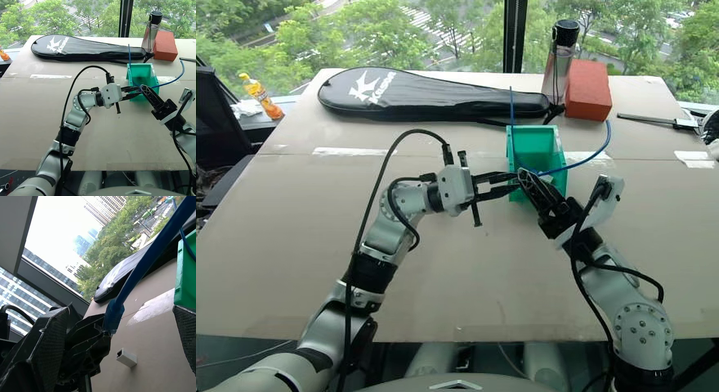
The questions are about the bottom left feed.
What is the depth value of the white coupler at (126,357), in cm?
30.5 cm
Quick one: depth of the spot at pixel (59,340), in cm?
8.5 cm
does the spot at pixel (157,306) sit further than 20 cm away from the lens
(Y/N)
Y
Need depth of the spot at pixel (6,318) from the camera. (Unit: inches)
6.6 in
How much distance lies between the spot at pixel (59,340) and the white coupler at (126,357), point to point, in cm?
25.2 cm
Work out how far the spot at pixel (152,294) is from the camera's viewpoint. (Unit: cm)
41.0 cm
